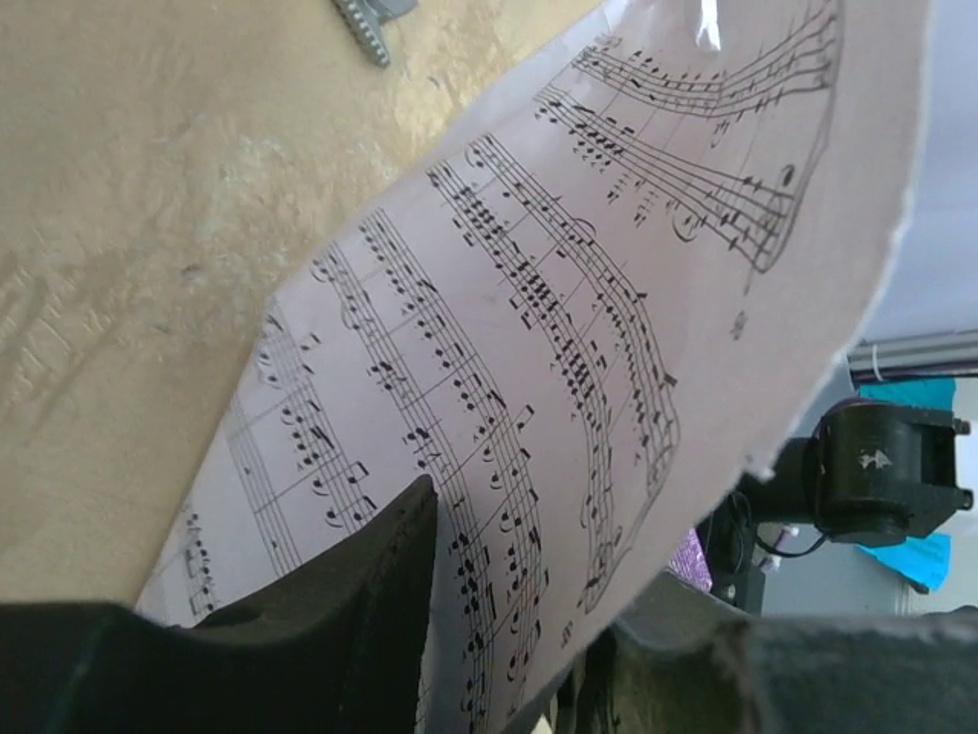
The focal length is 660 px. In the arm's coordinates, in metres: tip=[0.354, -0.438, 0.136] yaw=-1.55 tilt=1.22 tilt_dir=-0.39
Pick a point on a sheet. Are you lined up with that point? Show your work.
Sheet: pixel (561, 332)
Where the gripper would land if lowered straight down: (249, 492)
Error right in the picture ≈ -0.011 m (measured in the arm's xy plane; from this camera angle, the point appears right of the landing spot)
Error up in the picture ≈ 0.027 m
Picture right, in the arm's axes = (cos(yaw), sin(yaw)) = (cos(-1.55), sin(-1.55)) = (0.021, -1.000)
Picture up, in the arm's axes = (-sin(yaw), cos(yaw)) = (1.000, 0.021)
Move = error right × picture right + error up × picture up = -0.011 × (0.021, -1.000) + 0.027 × (1.000, 0.021) = (0.027, 0.012) m
New position = tip + move = (0.354, -0.438) + (0.027, 0.012) = (0.381, -0.426) m
Length of the move = √(0.027² + 0.012²) = 0.030 m
Lined up (within 0.02 m)? 0.030 ≥ 0.02, so no
